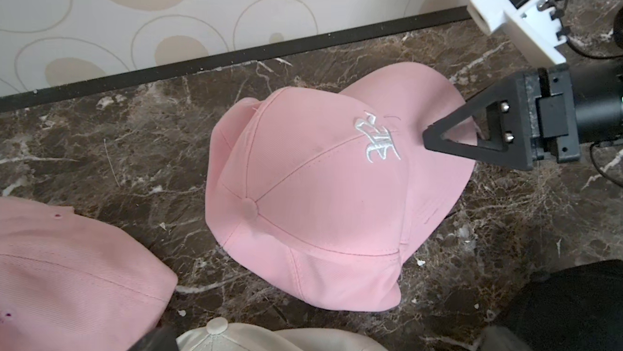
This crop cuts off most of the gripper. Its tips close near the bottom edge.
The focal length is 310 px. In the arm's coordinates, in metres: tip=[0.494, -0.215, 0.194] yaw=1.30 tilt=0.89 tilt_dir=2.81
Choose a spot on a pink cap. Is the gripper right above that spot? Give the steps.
Pink cap: at (329, 190)
Spot straight below the gripper: (314, 326)
Gap right in the image ~ 0.007 m
Gap up in the image ~ 0.078 m
Image right, in the arm's axes = (cos(yaw), sin(yaw)) = (cos(1.30), sin(1.30)) = (0.267, 0.964)
Image up, in the arm's axes = (-sin(yaw), cos(yaw)) = (-0.964, 0.267)
Move = gap right * image right + gap up * image up = 0.007 * (0.267, 0.964) + 0.078 * (-0.964, 0.267) = (-0.073, 0.028) m
Goal = tip + move = (0.494, -0.215) + (-0.073, 0.028) = (0.421, -0.187) m
Distance to move = sqrt((-0.073)**2 + 0.028**2) = 0.078 m
Lined up (within 0.02 m)? 0.078 >= 0.02, so no
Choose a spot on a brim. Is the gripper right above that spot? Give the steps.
Brim: at (407, 90)
Spot straight below the gripper: (314, 326)
Gap right in the image ~ 0.086 m
Gap up in the image ~ 0.189 m
Image right, in the arm's axes = (cos(yaw), sin(yaw)) = (cos(1.30), sin(1.30)) = (0.267, 0.964)
Image up, in the arm's axes = (-sin(yaw), cos(yaw)) = (-0.964, 0.267)
Move = gap right * image right + gap up * image up = 0.086 * (0.267, 0.964) + 0.189 * (-0.964, 0.267) = (-0.159, 0.133) m
Goal = tip + move = (0.494, -0.215) + (-0.159, 0.133) = (0.335, -0.082) m
Distance to move = sqrt((-0.159)**2 + 0.133**2) = 0.207 m
Lined up (within 0.02 m)? 0.207 >= 0.02, so no
